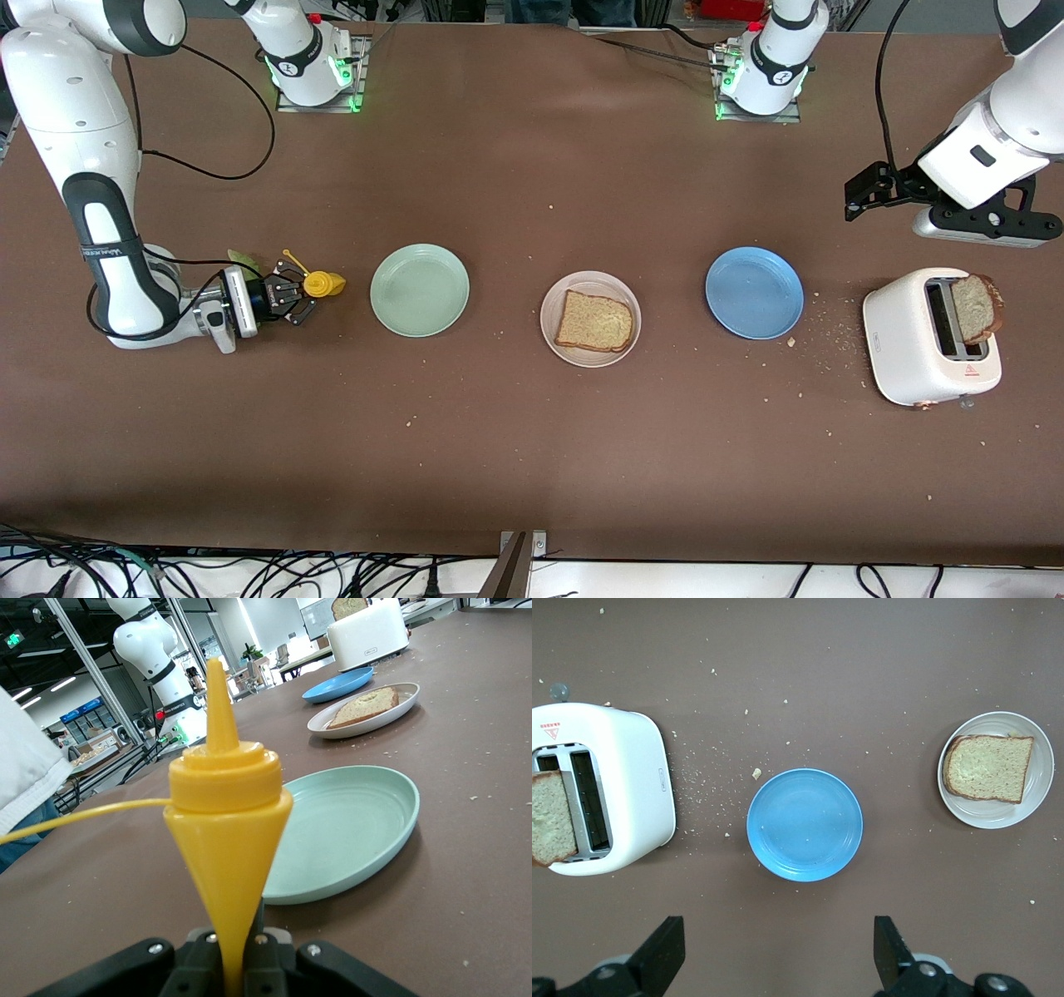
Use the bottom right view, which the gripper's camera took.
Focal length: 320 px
check: width of the blue plate at [805, 823] < 100 mm? -> no
the depth at the blue plate at [805, 823]? Measure in mm. Use a full sentence. -> The blue plate at [805, 823] has a depth from the camera of 569 mm.
Along the viewing direction, how far away is the beige plate at [997, 817]? Measure in mm. Use a full sentence. -> In this image, the depth of the beige plate at [997, 817] is roughly 564 mm.
